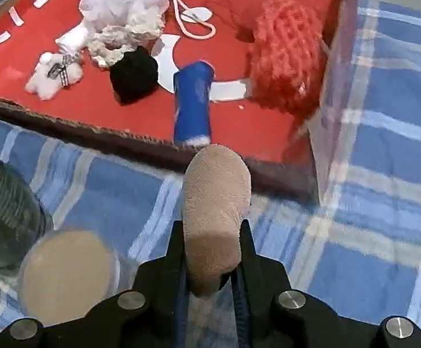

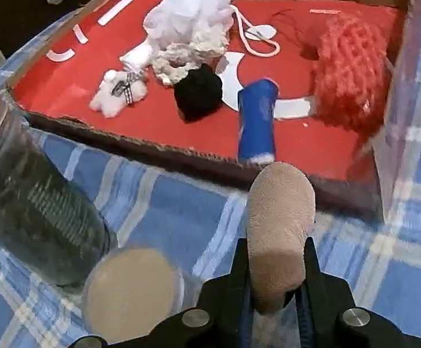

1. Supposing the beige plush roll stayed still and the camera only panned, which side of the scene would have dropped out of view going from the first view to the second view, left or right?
right
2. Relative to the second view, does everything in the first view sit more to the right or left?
left
